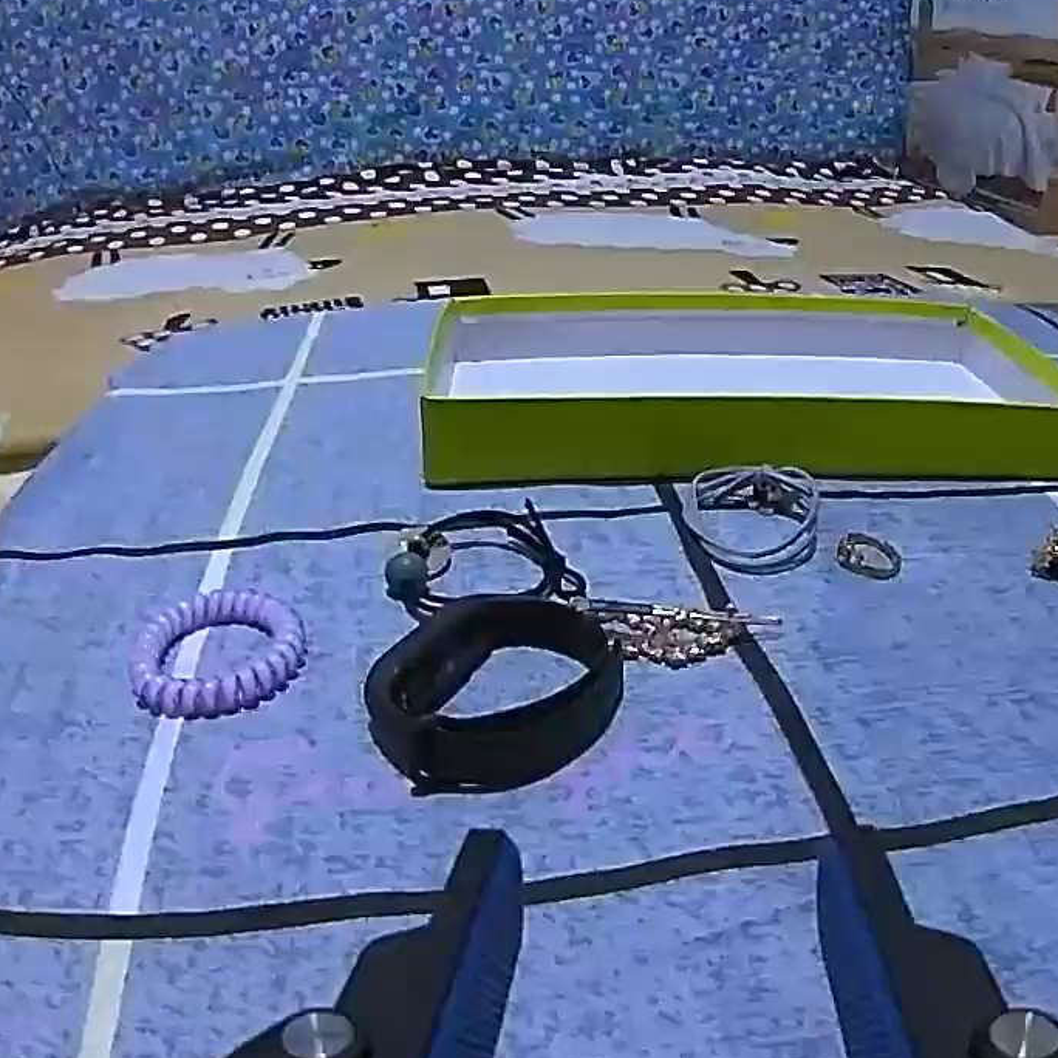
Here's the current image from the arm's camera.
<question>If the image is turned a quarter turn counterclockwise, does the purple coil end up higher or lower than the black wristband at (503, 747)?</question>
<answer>lower</answer>
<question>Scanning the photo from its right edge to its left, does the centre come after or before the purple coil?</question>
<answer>before</answer>
